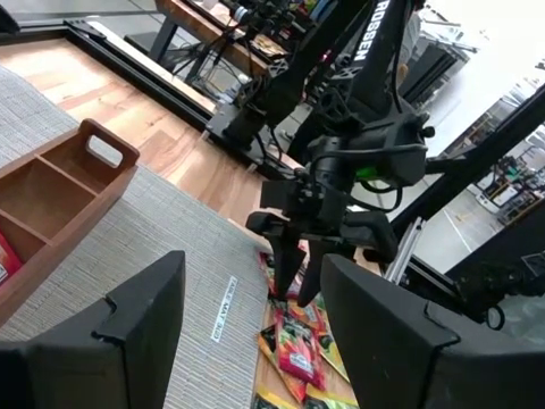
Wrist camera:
- A puck slides from the tray located at column 52, row 192 horizontally toward the right border of the image. Will it go over the image's central vertical line?
= yes
- If the robot's leftward approach in the camera view was meant to end in line with the red tea packet located at column 298, row 350, which error did it make, stopped short or overshot?
= overshot
